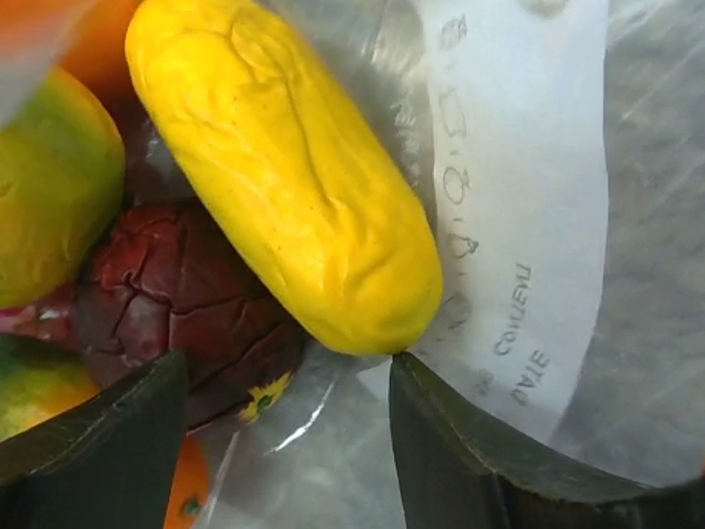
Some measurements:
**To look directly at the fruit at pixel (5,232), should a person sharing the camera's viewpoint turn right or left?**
left

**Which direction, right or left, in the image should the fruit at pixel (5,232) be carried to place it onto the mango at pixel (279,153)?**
right

